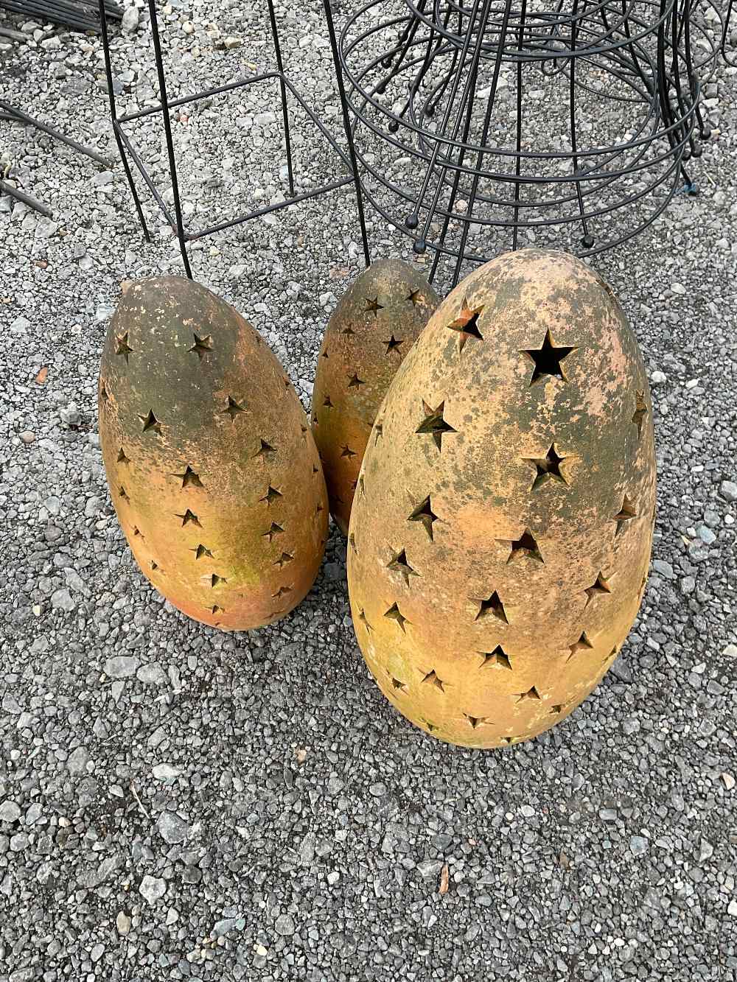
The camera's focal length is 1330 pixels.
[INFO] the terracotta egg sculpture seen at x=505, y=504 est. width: 0.3 m
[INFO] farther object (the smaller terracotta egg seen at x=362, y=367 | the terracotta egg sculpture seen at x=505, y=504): The smaller terracotta egg
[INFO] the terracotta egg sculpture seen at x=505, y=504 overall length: 0.5 m
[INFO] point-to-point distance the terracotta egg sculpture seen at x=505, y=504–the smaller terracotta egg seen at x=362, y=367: 0.4 m
